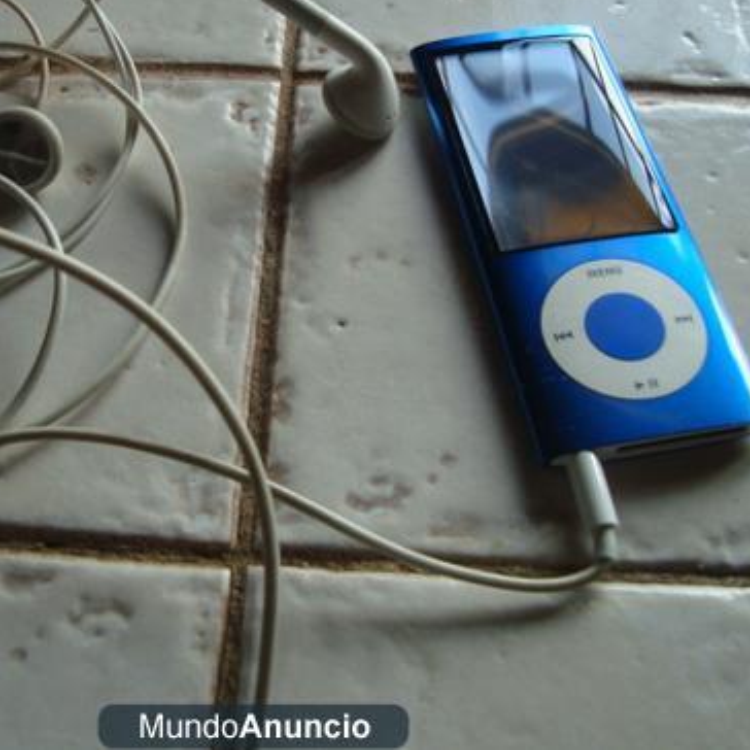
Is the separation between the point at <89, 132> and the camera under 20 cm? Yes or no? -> no
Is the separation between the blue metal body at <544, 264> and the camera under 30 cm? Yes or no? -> yes
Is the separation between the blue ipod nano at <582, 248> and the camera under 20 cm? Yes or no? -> no
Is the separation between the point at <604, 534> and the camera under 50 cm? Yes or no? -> yes
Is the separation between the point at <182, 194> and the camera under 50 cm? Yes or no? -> yes
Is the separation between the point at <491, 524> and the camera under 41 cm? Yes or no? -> yes
